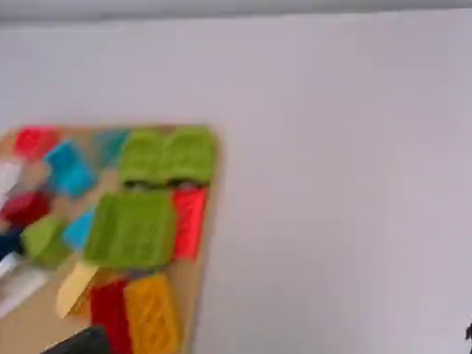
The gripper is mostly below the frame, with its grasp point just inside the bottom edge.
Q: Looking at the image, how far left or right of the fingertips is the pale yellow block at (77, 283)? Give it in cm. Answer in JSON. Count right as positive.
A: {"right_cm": -17.7}
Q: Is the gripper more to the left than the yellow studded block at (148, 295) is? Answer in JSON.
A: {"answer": false}
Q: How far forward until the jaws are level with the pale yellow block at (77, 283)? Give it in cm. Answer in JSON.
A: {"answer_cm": 17.5}
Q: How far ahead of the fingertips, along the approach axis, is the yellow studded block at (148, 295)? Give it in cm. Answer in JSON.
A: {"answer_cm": 17.0}
